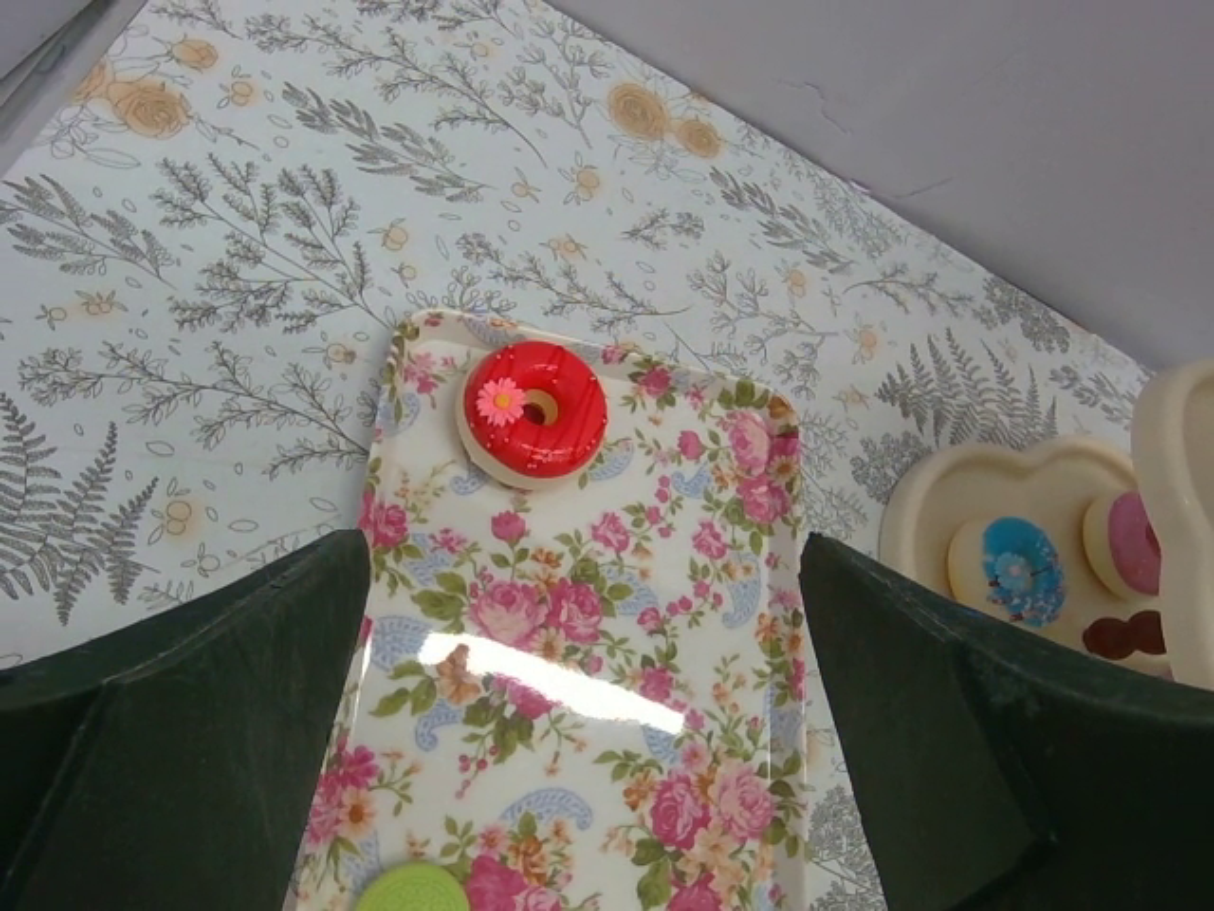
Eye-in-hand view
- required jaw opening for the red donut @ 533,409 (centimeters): 6.5
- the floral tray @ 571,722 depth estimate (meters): 0.322
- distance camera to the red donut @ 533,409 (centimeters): 33.0
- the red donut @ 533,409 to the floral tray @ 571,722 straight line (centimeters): 13.7
